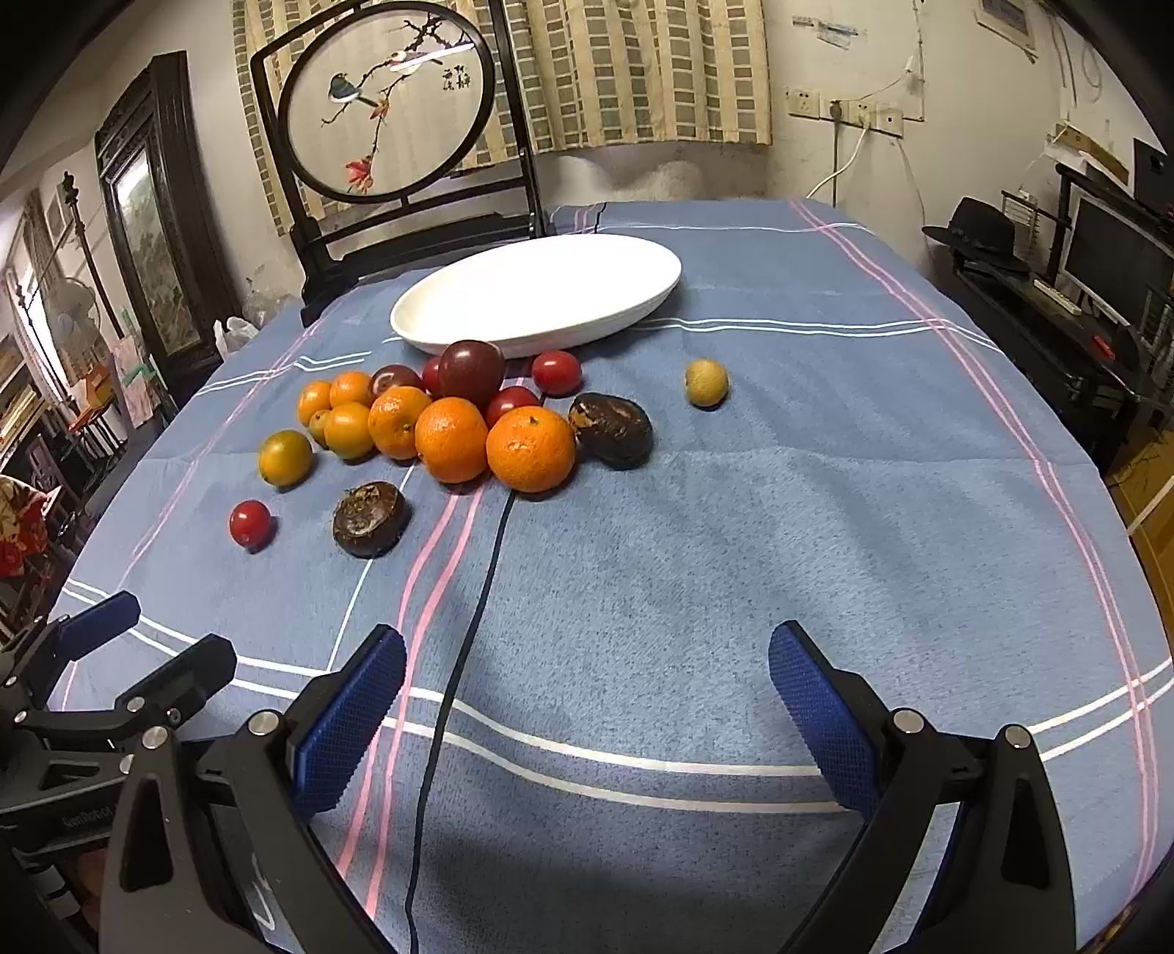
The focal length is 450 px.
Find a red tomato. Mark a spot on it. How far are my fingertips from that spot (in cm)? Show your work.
Where the fingertips would meet: at (593, 623), depth ~ 12.9 cm
Red tomato: at (556, 372), depth ~ 26.6 cm
Ahead = object depth - fingertip depth = 26.6 - 12.9 = 13.7 cm
Right of the fingertips ~ -2.1 cm
Down from the fingertips ~ -11.3 cm
Total distance = sqrt(ahead**2 + right**2 + down**2) = sqrt(13.7**2 + (-2.1)**2 + (-11.3)**2) = 17.9 cm
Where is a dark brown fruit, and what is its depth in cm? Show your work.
Pixel: (613, 428)
Edges: (571, 405), (651, 450)
Size in the image = sqrt((651 - 571)**2 + (450 - 405)**2) = 92 px
True size ~ 4.5 cm
Depth = focal length * true size / size in the image = 450 * 4.5 / 92 = 22.0 cm
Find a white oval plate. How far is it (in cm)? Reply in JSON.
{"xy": [532, 296], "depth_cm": 39.2}
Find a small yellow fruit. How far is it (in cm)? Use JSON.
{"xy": [706, 382], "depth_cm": 24.1}
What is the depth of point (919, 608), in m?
0.146
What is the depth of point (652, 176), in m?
0.954
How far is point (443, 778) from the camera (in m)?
0.119
